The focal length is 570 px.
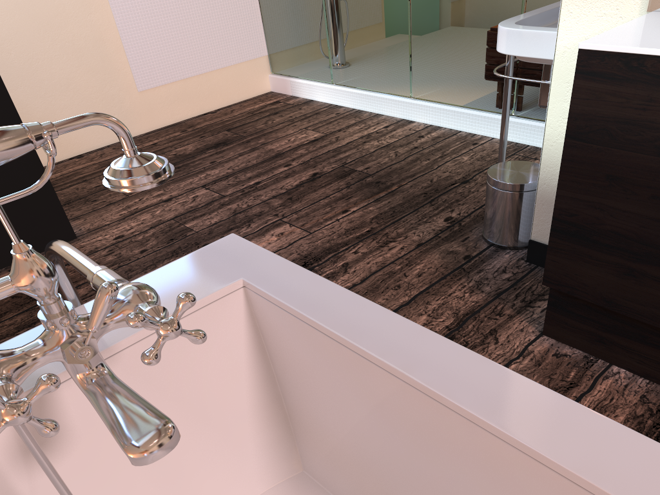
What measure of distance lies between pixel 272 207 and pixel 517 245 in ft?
3.68

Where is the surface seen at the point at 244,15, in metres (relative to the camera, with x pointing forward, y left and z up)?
(4.01, 0.60, 1.79)

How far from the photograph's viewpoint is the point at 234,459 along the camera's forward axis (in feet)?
3.29

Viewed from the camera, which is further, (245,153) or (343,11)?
(343,11)

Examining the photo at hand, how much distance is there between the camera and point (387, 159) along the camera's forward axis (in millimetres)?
3027

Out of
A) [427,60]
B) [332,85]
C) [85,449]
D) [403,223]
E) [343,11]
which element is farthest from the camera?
[332,85]

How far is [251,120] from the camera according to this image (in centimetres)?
383

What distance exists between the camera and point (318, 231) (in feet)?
7.98

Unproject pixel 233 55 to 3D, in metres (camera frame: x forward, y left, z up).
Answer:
(4.06, 0.68, 1.53)

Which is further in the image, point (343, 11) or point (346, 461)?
point (343, 11)

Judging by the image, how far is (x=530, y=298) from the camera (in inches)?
75.0

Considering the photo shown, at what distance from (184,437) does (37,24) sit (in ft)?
10.1

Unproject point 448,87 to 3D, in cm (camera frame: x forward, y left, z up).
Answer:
(324, -67, 103)

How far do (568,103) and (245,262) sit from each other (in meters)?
1.21

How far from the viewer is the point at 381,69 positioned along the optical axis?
3528 mm

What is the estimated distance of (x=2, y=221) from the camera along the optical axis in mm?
505

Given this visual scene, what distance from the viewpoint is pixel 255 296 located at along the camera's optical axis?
0.92m

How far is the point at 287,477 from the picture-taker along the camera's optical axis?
1.06m

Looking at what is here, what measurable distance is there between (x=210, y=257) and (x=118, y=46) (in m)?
3.04

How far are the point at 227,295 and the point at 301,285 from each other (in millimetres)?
125

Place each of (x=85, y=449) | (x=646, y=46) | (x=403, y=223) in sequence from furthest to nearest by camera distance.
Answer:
1. (x=403, y=223)
2. (x=646, y=46)
3. (x=85, y=449)

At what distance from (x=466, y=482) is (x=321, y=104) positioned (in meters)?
3.56

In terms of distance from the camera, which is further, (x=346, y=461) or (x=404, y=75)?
(x=404, y=75)
